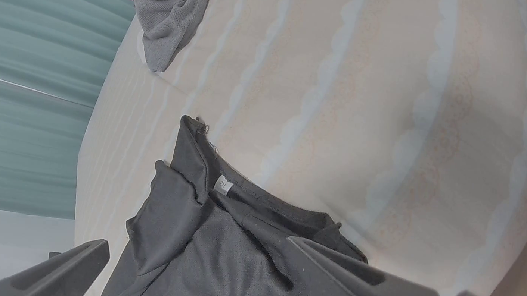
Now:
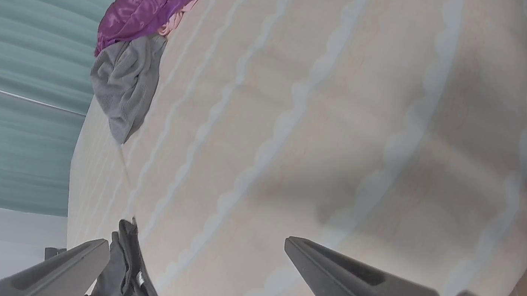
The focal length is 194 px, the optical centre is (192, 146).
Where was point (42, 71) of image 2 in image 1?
[50, 60]
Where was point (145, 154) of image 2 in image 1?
[205, 51]
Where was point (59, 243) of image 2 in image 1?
[63, 248]
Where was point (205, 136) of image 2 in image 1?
out of view
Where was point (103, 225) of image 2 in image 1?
[133, 176]
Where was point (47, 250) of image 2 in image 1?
[50, 254]
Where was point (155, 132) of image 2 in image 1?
[219, 25]
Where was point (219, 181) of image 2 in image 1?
[331, 3]
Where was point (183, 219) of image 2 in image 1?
[295, 58]
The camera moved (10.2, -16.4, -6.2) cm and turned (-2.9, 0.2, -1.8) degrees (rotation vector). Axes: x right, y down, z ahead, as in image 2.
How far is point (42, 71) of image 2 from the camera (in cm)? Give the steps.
Same point in image 1: (50, 60)
Lens distortion: too large to triangulate
Depth ~ 123.3 cm
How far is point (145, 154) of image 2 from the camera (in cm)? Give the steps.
Same point in image 1: (205, 51)
Lens distortion: too large to triangulate
Depth ~ 32.0 cm
